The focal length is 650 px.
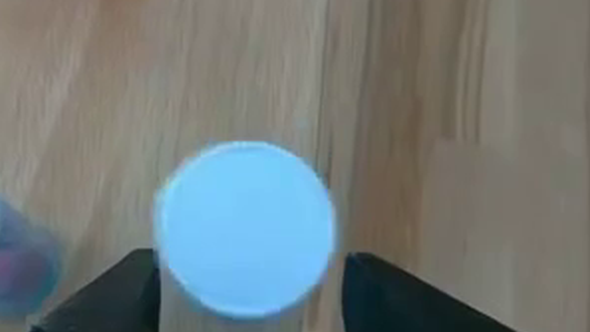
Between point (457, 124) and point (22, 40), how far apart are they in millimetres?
224

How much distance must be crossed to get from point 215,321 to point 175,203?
0.058 m

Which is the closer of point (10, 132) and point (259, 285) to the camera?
point (259, 285)

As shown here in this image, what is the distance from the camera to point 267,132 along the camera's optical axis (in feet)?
0.531

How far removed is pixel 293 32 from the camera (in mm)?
170

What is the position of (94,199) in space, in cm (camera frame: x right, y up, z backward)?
(-4.9, -0.8, -15.2)

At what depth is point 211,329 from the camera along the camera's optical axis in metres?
0.147

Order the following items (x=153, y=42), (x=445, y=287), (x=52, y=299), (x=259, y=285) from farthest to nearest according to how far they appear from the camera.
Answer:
(x=445, y=287), (x=153, y=42), (x=52, y=299), (x=259, y=285)

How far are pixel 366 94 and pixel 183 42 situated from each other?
0.172m

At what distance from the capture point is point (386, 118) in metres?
0.323

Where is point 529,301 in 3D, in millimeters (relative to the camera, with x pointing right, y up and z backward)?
(105, -61, -308)

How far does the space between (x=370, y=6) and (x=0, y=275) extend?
10.44 inches

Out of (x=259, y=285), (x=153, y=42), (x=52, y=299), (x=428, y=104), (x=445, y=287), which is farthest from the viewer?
(x=428, y=104)

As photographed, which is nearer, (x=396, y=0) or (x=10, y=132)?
(x=10, y=132)

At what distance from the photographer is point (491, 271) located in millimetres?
310

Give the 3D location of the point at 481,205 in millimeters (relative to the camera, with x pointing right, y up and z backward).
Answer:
(86, -19, -317)

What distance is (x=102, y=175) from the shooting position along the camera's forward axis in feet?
0.504

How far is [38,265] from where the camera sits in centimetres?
13.1

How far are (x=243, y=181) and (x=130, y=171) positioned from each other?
0.210ft

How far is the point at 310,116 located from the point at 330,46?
0.172 meters

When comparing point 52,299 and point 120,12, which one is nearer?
point 52,299

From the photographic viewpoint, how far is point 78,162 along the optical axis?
0.154m

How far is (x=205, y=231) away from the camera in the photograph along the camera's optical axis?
0.097 metres
